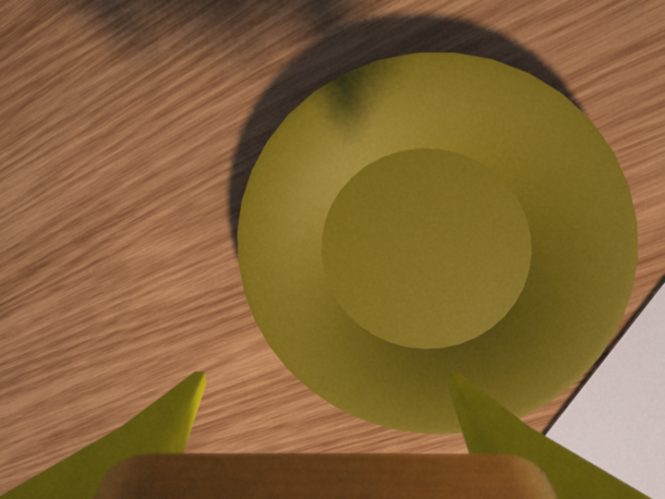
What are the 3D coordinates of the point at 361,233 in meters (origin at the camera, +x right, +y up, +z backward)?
(0.012, 0.007, -0.197)

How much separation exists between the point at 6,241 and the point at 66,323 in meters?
0.049

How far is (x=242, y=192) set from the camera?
8.20 inches

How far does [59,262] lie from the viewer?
0.236 m

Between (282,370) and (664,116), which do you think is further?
(282,370)

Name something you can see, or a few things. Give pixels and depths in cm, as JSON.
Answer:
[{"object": "plate", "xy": [437, 239], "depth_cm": 19.2}]

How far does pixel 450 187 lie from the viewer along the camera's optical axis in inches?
7.32

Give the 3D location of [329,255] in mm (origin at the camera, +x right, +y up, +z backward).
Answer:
(-1, -2, -203)

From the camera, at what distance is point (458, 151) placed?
18.2 centimetres

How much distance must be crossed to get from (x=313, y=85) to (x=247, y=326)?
4.30 inches

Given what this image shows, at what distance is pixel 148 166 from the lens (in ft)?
0.704

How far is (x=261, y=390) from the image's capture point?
0.754 ft

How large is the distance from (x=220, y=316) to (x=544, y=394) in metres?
0.140

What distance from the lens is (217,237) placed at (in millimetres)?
216

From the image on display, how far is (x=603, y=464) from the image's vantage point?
0.662 ft

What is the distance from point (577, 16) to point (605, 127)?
0.039 metres

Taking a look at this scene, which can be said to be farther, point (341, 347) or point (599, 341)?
point (341, 347)

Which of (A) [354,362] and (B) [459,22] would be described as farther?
(A) [354,362]
